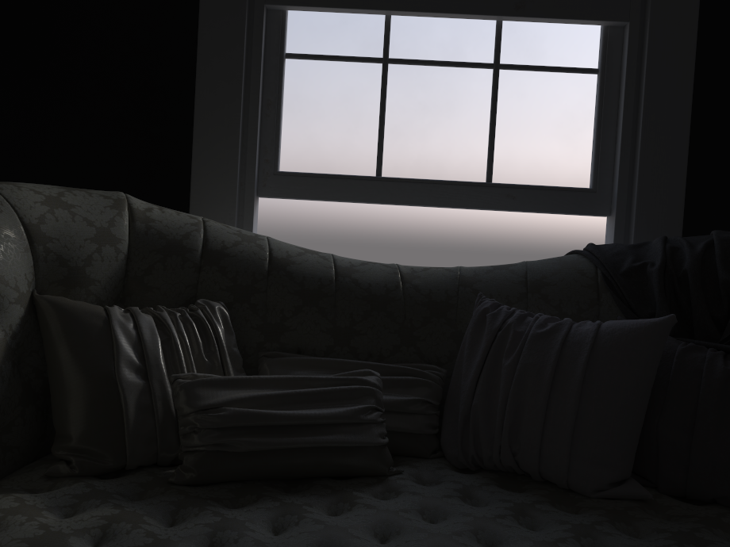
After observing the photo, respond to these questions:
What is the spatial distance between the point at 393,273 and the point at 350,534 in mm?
1008

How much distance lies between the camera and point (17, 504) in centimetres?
139

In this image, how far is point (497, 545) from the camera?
139 cm

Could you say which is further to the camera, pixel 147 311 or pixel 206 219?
pixel 206 219

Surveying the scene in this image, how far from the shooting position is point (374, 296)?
213 cm

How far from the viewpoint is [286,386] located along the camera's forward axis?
5.66 ft

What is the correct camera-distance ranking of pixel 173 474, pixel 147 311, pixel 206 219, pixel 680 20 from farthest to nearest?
pixel 680 20 → pixel 206 219 → pixel 147 311 → pixel 173 474

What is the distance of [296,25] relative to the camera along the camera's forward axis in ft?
8.95

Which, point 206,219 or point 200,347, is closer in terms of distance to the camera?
point 200,347

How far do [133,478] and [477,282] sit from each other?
1145 mm

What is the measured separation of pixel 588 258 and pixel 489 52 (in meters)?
0.98

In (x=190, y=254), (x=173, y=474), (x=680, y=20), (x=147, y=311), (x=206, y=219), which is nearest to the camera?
(x=173, y=474)

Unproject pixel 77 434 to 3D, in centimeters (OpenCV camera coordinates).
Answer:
(-66, 37, 160)

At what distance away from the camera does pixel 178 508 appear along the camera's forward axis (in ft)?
4.73

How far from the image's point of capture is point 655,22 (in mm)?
2602

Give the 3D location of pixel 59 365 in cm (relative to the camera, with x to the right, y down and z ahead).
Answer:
(-74, 22, 168)

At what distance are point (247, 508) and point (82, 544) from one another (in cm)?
32

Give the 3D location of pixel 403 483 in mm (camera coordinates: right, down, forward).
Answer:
(91, 497, 1661)

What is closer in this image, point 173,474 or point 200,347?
point 173,474

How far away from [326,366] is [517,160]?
1248 mm

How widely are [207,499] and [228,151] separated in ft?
4.91

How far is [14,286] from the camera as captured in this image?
1703 mm

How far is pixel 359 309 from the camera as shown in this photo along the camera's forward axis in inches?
82.9
